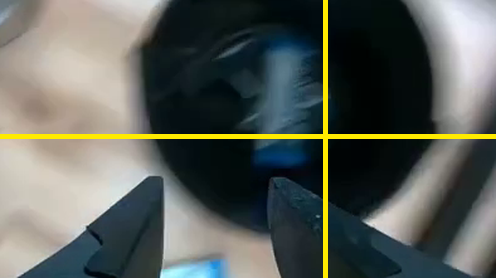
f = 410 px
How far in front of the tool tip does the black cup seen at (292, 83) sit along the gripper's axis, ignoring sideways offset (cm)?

Around 18.8 centimetres

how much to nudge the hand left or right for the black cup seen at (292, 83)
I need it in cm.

Right: 6.3 centimetres

